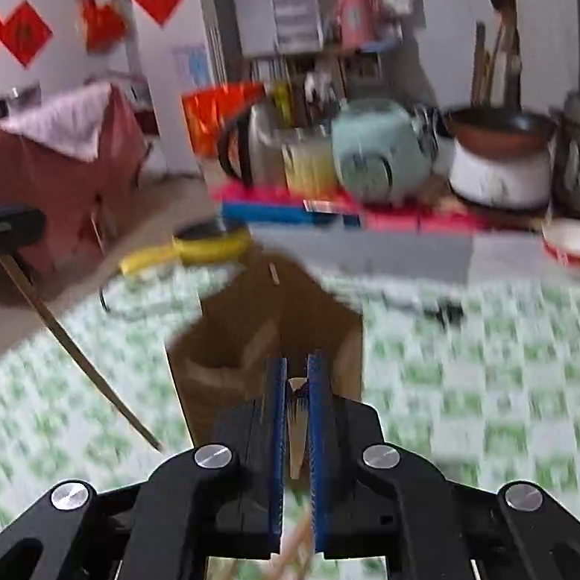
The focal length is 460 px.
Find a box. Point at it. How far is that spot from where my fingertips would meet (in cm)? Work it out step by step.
Where the fingertips would meet: at (302, 376), depth ~ 12.9 cm
Box: at (291, 311), depth ~ 36.0 cm
Forward = object depth - fingertip depth = 36.0 - 12.9 = 23.1 cm
Right of the fingertips ~ -0.7 cm
Down from the fingertips ~ 1.2 cm
Straight-line distance = sqrt(forward**2 + right**2 + down**2) = sqrt(23.1**2 + (-0.7)**2 + 1.2**2) = 23.1 cm
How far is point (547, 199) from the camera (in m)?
0.84
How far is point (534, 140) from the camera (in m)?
0.78
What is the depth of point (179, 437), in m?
0.42
